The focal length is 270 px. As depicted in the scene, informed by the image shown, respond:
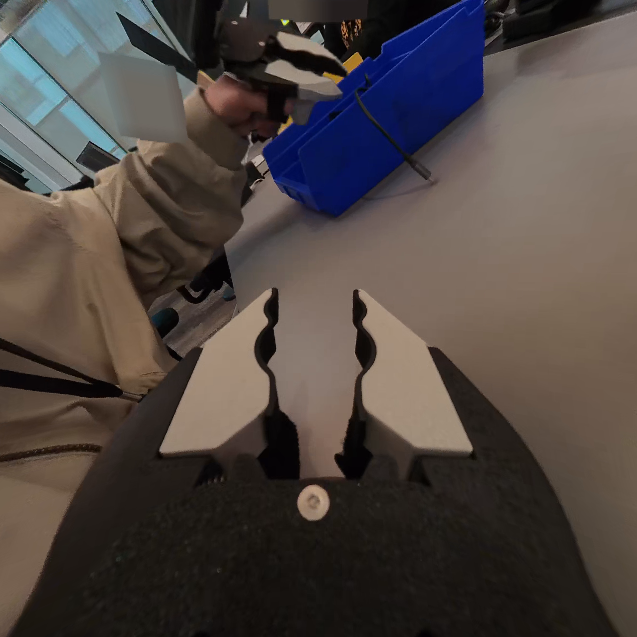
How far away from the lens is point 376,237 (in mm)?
305

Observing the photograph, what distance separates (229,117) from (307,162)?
0.136 metres

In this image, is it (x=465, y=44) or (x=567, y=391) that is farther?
(x=465, y=44)

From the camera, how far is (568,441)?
122 millimetres

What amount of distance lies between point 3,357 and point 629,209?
0.491 metres

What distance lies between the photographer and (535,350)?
15.1 cm

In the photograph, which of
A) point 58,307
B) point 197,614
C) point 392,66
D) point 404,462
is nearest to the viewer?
point 197,614

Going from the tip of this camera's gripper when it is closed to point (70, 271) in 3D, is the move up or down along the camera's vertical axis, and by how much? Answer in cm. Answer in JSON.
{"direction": "up", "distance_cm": 3.9}

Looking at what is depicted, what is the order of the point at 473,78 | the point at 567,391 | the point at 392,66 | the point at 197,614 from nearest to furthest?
the point at 197,614 → the point at 567,391 → the point at 473,78 → the point at 392,66

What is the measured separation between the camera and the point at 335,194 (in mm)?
363

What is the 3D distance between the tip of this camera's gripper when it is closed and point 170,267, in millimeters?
384

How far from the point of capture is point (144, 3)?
341.2cm

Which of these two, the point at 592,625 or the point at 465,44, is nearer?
the point at 592,625

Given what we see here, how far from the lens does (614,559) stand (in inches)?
3.81

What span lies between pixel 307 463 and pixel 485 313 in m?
0.158

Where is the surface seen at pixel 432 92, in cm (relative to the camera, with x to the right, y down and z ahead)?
(14.5, -28.8, 34.1)

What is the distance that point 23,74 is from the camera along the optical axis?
3.405 m

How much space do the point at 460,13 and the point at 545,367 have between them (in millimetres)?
405

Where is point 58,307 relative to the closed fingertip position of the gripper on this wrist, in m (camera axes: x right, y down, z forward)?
(-0.277, 0.003, 0.134)

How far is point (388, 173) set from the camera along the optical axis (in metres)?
0.380

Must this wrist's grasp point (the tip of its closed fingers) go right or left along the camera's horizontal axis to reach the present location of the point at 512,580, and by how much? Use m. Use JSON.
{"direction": "right", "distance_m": 0.030}

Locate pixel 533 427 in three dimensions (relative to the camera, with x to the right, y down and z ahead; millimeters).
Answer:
(106, 53, 131)

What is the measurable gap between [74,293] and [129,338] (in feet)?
0.249

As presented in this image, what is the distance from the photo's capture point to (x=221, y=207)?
0.423 m

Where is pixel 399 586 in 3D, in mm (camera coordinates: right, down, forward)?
(12, 40, 40)

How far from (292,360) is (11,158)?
18.009 ft

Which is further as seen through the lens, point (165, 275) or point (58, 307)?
point (165, 275)
